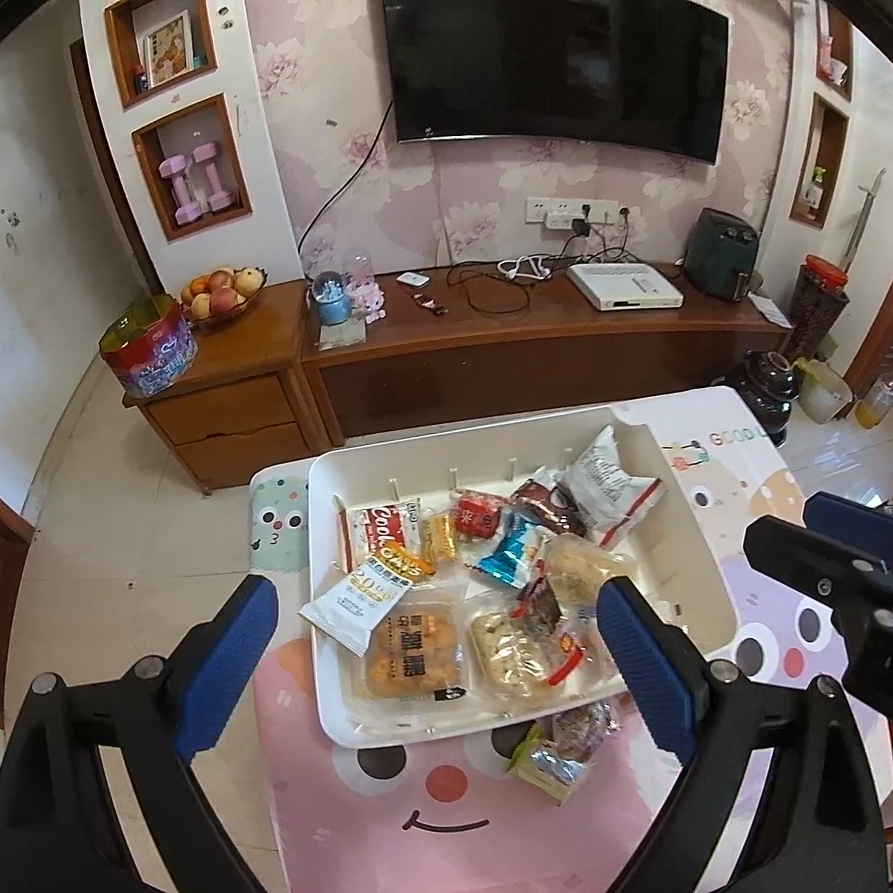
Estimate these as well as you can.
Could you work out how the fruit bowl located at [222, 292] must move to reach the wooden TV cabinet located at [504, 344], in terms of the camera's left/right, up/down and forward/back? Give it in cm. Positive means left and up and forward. [-73.7, -11.2, +18.8]
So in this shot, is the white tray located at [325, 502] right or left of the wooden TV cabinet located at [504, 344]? left
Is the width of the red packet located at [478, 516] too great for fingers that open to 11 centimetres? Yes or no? No
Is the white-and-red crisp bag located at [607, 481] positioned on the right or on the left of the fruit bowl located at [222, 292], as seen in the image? right
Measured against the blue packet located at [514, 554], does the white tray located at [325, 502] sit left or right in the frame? left
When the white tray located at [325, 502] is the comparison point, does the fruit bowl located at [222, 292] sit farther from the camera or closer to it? farther
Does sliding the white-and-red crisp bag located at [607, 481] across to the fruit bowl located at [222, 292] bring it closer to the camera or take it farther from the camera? farther
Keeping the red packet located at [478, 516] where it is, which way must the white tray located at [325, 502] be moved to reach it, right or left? right
